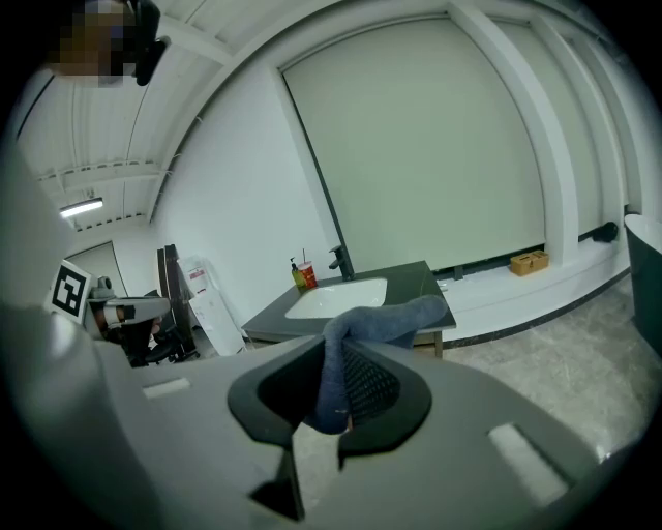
(1) what depth is pixel [456, 176] at
Round it.
Solution: About 71 centimetres.
(2) Would you say pixel [450, 216] or pixel [231, 143] is farther from the camera?
Solution: Pixel [231, 143].
(3) Now determine: pixel [323, 312] or pixel [200, 343], which is farther from the camera?
Solution: Pixel [200, 343].
(4) Between pixel [341, 154] and pixel [206, 247], which is nearer the lens?
Solution: Pixel [341, 154].
